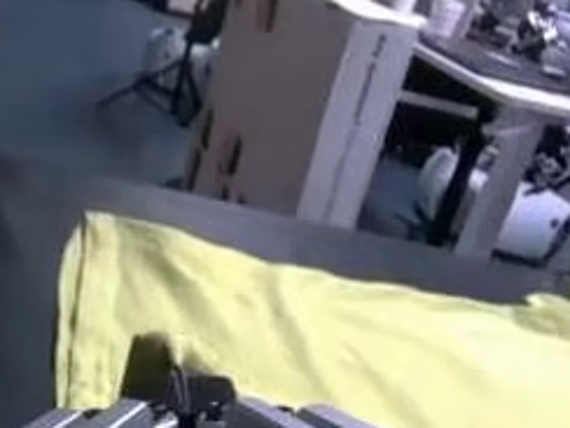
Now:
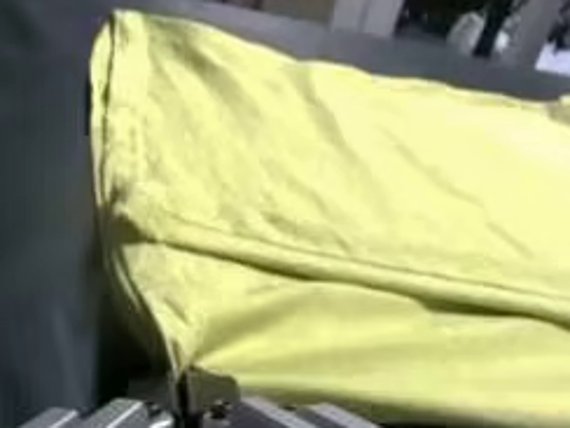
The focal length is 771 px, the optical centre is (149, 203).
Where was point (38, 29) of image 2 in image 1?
[12, 235]
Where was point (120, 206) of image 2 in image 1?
out of view
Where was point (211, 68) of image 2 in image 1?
[181, 281]
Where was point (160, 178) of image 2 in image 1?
out of view
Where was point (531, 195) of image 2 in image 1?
out of view
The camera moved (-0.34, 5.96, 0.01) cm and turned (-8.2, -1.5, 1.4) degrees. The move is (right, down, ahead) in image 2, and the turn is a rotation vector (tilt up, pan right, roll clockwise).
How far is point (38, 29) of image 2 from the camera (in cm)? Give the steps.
Match in image 1: (12, 235)
Lens distortion: small
Without the rotation = (12, 235) rotated by (8.2, 1.5, -1.4) degrees = (32, 128)
Disparity in y = 128 - 29 = 99 px
Pixels from centre = 128 - 203 = -75 px
Depth = (focal length * move down - pixels from centre * move ahead) / disparity = (771 * 5.96 - (-75) * 0.01) / 99 = (4595.16 - (-0.75)) / 99 = 4595.91 / 99 = 46.4 cm
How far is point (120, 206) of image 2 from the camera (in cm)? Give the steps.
Match in image 1: out of view, so can't triangulate
Depth by eye: about 29.2 cm
